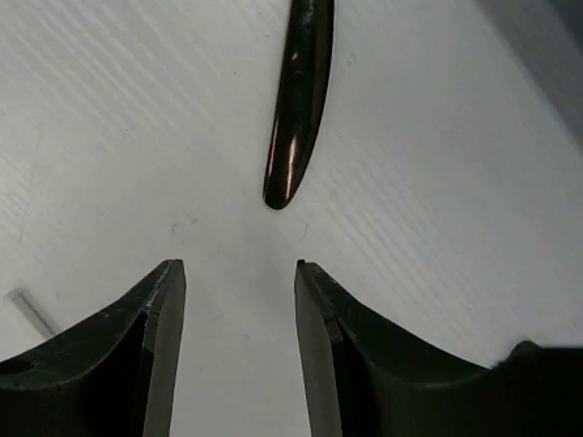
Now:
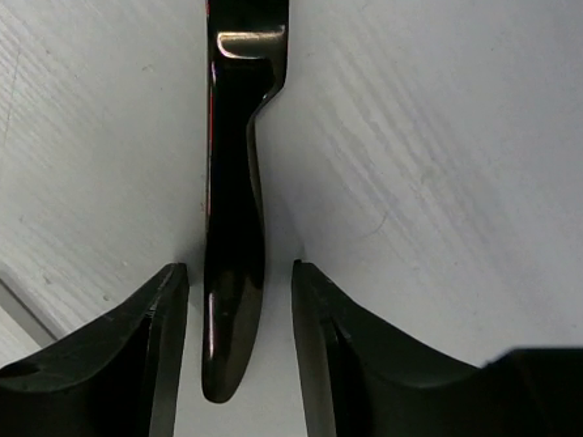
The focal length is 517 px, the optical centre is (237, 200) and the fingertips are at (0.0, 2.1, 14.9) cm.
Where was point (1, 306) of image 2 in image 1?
[22, 317]
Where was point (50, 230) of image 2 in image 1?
[61, 254]
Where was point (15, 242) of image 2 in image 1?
[34, 265]
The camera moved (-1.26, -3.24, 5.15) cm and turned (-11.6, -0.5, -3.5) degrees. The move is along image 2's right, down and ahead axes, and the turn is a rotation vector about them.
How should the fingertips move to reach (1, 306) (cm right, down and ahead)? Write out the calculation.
In image 1: (22, 317)
Lens distortion: small
Without the rotation = (22, 317) rotated by (11.6, 0.5, 3.5) degrees = (29, 197)
Disparity in y = 197 - 306 = -109 px
Pixels from centre = 197 - 200 = -3 px
Depth = (focal length * move down - pixels from centre * move ahead) / disparity = (517 * (-3.24) - (-3) * 5.15) / (-109) = (-1675.08 - (-15.45)) / (-109) = -1659.63 / (-109) = 15.2 cm
Right of the camera = (x - centre x) * depth / focal length = (1 - 237) * 15.2 / 517 = -6.9 cm
Down from the camera = (y - centre y) * depth / focal length = (306 - 200) * 15.2 / 517 = 3.1 cm
From the fingertips = (right, down, depth) - fingertips = (-6.9, 3.1, 15.2) - (0.0, 2.1, 14.9) = (-6.9, 1.0, 0.3) cm
Between the fingers? no
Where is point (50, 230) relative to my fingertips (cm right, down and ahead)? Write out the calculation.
In image 1: (61, 254)
Lens distortion: small
Without the rotation = (61, 254) rotated by (11.6, 0.5, 3.5) degrees = (66, 138)
Disparity in y = 138 - 230 = -92 px
Pixels from centre = 138 - 200 = -62 px
Depth = (focal length * move down - pixels from centre * move ahead) / disparity = (517 * (-3.24) - (-62) * 5.15) / (-92) = (-1675.08 - (-319.3)) / (-92) = -1355.78 / (-92) = 14.7 cm
Right of the camera = (x - centre x) * depth / focal length = (50 - 237) * 14.7 / 517 = -5.3 cm
Down from the camera = (y - centre y) * depth / focal length = (230 - 200) * 14.7 / 517 = 0.9 cm
From the fingertips = (right, down, depth) - fingertips = (-5.3, 0.9, 14.7) - (0.0, 2.1, 14.9) = (-5.3, -1.2, -0.2) cm
Between the fingers? no
